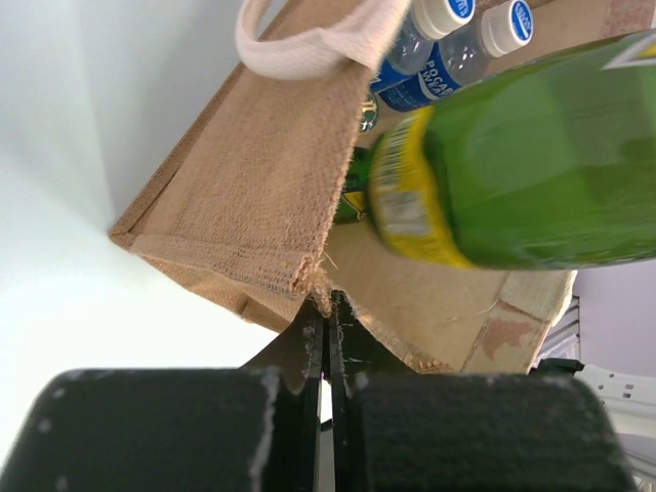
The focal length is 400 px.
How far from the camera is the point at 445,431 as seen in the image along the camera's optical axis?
0.031 m

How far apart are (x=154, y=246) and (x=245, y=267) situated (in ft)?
0.437

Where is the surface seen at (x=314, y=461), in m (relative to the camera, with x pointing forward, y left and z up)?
(0.068, 0.003, -0.036)

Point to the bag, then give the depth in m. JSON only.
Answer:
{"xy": [256, 195], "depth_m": 0.160}

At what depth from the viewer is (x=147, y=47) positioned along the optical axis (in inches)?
12.48

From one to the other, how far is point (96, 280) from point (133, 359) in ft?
0.230

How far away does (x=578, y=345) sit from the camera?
2.591ft

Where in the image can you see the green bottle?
(513, 175)

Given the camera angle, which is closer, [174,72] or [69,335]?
[69,335]

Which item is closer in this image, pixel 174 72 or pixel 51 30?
pixel 51 30

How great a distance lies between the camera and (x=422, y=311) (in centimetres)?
24.4

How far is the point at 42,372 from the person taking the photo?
285mm

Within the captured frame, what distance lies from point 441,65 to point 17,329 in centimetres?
35.1

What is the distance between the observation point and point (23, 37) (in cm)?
27.2

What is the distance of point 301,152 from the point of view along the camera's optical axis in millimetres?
149

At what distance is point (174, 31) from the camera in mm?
328

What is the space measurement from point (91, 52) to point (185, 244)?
205 mm

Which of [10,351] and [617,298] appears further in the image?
[617,298]

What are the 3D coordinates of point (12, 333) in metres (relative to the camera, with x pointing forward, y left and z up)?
(0.275, 0.221, -0.059)

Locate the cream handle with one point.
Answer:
[308,46]
